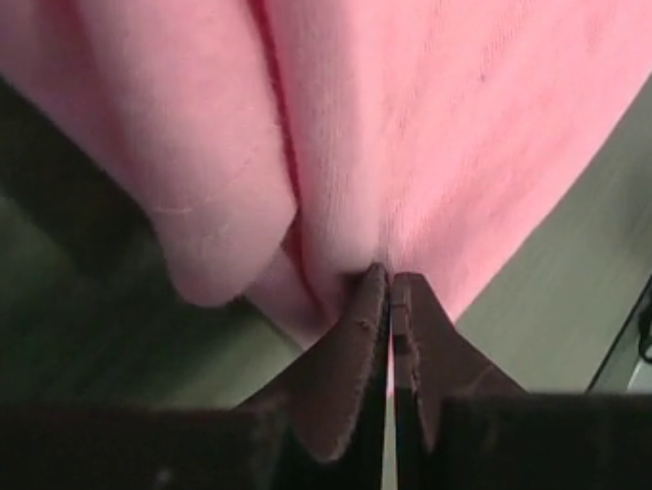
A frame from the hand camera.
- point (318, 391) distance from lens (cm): 8.7
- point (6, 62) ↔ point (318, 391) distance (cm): 4.8
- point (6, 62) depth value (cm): 7.8
